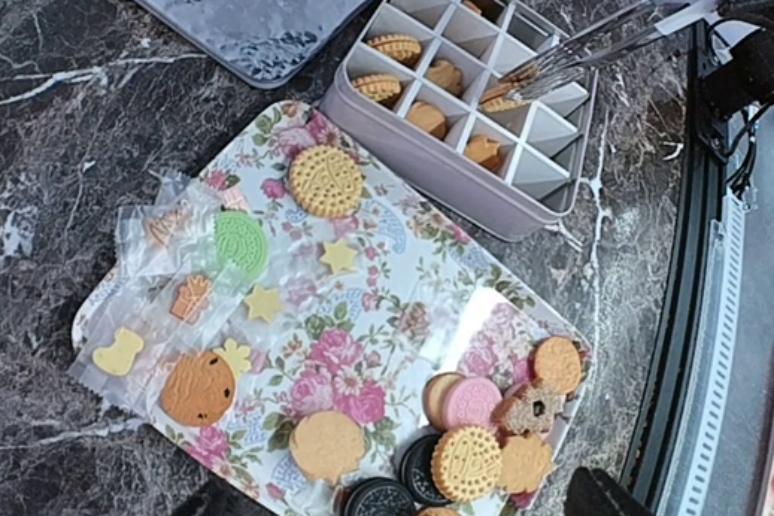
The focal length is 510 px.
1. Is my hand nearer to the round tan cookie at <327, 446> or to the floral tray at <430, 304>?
I'd say the round tan cookie.
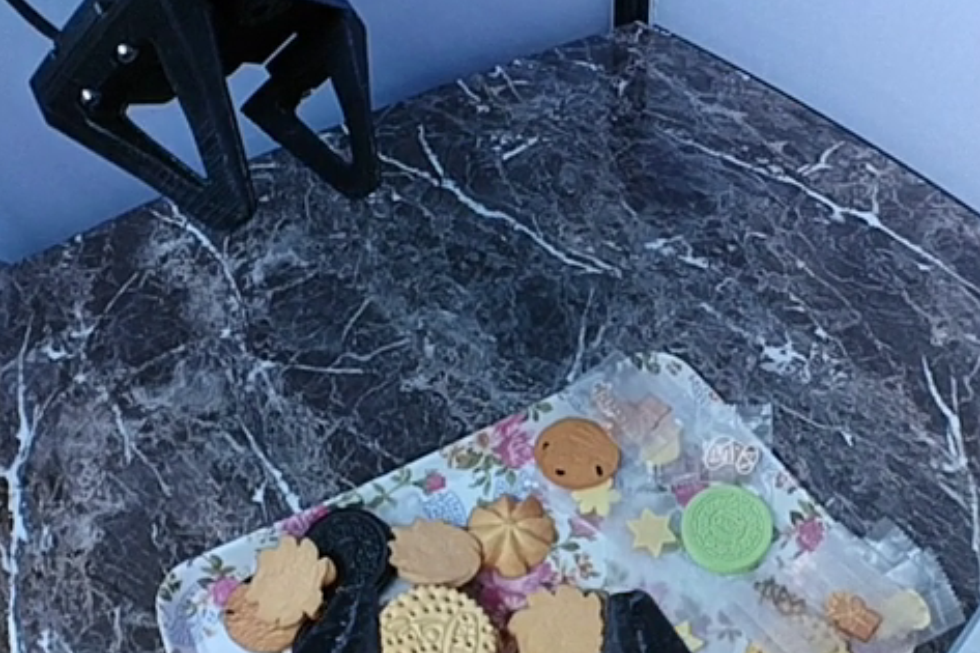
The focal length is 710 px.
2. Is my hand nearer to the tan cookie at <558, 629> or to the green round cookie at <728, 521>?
I'd say the tan cookie.
